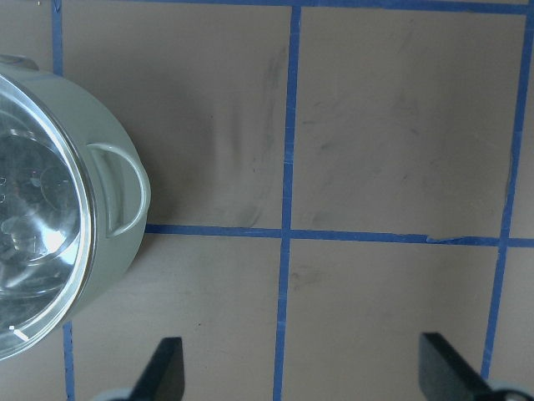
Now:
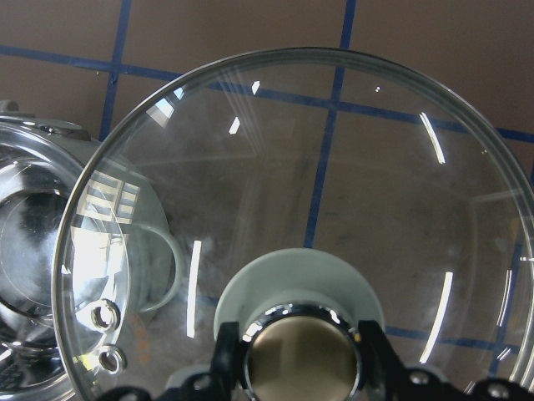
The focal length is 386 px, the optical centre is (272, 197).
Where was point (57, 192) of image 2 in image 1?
[15, 132]
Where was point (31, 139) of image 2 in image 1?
out of view
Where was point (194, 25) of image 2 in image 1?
out of view
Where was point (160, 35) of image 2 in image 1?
out of view
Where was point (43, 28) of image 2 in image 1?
out of view
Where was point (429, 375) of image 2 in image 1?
on the gripper
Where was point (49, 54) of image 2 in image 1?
out of view
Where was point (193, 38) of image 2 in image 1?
out of view
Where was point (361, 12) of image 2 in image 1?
out of view
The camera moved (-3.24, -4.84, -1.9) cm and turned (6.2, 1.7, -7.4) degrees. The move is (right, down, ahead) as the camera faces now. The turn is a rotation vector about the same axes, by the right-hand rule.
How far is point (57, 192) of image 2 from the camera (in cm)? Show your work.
Match in image 1: (15, 132)
Lens distortion: small
Corrected for the turn = (15, 132) rotated by (-6.2, -1.7, 7.4) degrees = (11, 140)
Disparity in y = 140 - 192 = -52 px
Pixels from centre = 140 - 197 = -57 px
Depth = (focal length * move down - pixels from centre * move ahead) / disparity = (386 * (-4.84) - (-57) * (-1.9)) / (-52) = (-1868.24 - 108.3) / (-52) = -1976.54 / (-52) = 38.0 cm
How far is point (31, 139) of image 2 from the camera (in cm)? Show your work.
Match in image 1: out of view, so can't triangulate
Depth: about 29.3 cm
